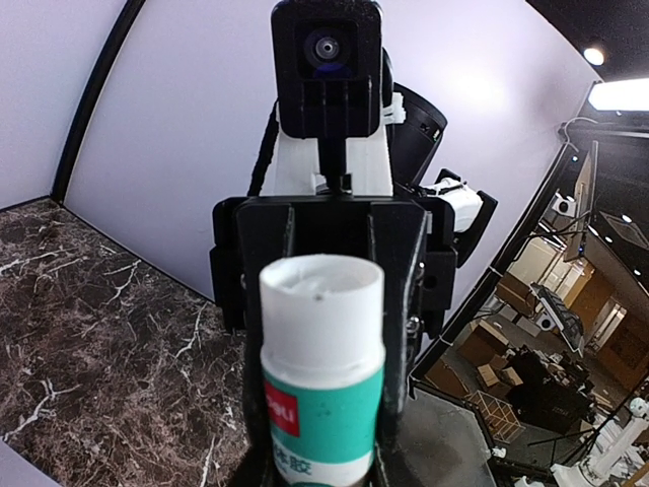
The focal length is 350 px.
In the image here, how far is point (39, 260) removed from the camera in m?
0.49

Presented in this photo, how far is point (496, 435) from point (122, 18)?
11.031ft

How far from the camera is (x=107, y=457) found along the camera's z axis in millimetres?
301

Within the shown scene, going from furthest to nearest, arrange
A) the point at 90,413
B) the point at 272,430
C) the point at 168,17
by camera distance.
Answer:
the point at 168,17
the point at 90,413
the point at 272,430

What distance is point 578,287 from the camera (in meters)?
4.09

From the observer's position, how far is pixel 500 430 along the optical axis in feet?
7.63

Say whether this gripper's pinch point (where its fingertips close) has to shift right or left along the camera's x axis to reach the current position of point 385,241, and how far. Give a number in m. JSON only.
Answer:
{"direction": "right", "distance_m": 0.019}

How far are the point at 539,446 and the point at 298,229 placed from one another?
11.575ft

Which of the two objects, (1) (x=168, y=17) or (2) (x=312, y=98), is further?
(1) (x=168, y=17)

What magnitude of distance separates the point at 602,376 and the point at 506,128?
4.99m

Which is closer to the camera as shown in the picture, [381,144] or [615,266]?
[381,144]

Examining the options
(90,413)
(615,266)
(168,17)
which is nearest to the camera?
(90,413)

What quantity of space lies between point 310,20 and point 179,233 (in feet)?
2.37

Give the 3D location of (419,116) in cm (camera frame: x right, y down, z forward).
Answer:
(6.2, -7.7, 19.3)

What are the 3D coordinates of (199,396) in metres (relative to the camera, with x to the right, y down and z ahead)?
(-0.175, 0.226, 0.470)

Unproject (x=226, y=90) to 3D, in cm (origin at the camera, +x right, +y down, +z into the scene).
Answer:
(-18.3, -31.7, 65.2)

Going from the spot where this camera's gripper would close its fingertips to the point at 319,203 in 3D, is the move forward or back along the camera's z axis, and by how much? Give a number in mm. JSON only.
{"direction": "forward", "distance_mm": 35}

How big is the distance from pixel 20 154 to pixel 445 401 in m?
1.18

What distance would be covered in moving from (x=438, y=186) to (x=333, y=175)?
34.6cm

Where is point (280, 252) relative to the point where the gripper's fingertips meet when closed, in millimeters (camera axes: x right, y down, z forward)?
(-13, -52, 12)

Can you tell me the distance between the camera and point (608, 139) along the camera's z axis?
18.57 inches

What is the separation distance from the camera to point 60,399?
0.32 meters

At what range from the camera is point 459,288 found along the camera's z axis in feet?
2.46

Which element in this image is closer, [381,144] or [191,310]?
[381,144]

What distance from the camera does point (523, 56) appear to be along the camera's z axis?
583 mm

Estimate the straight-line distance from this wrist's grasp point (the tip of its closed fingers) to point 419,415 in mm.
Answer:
741

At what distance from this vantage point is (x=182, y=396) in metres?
0.45
